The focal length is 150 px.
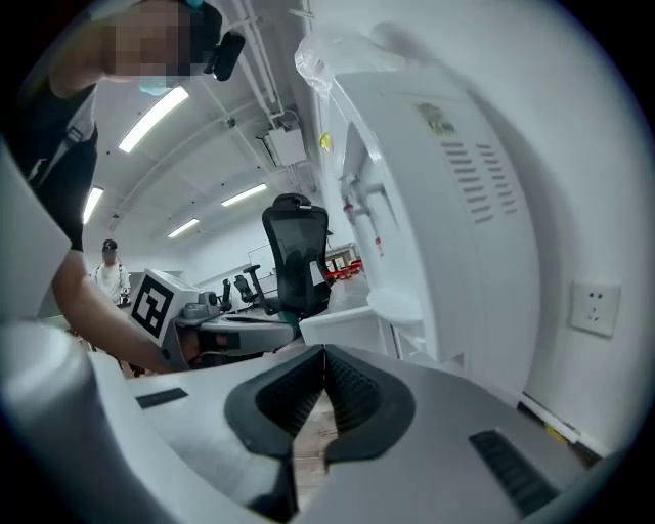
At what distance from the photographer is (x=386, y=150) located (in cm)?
14.4

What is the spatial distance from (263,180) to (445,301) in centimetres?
467.5

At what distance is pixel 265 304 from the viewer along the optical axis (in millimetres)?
1014

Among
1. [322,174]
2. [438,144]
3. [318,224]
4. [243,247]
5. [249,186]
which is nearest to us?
[438,144]

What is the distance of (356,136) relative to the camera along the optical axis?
7.67 inches

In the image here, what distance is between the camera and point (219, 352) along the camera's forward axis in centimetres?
13.2

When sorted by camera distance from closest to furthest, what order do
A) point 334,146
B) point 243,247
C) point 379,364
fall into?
point 379,364 < point 334,146 < point 243,247

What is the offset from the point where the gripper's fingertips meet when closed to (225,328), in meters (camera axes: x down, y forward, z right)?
(0.008, 0.028, -0.096)

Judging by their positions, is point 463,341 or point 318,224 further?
point 318,224

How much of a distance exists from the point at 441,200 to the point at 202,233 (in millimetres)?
6387

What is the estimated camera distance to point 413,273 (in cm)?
16.9

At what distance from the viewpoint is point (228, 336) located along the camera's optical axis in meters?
0.134

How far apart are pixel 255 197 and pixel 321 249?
13.800ft

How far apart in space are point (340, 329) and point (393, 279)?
0.265 meters

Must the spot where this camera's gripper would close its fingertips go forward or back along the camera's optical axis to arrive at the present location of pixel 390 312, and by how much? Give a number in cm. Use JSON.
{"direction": "forward", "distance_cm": 13.1}

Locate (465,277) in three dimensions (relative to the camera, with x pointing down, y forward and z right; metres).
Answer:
(0.011, 0.146, 0.162)

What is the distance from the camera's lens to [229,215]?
4.541 meters

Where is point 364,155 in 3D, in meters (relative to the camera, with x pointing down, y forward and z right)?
(-0.201, 0.234, 0.066)

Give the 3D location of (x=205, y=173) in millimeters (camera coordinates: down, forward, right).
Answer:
(-2137, 2616, -2748)

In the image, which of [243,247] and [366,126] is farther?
[243,247]

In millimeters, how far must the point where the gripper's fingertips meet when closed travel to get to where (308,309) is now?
866

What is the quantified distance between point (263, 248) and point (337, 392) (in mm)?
4643

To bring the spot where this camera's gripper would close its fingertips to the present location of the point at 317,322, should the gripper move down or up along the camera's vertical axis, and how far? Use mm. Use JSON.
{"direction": "down", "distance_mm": 133}

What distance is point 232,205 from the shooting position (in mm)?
4146

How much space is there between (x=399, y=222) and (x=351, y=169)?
0.178 meters

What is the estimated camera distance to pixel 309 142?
2493 millimetres
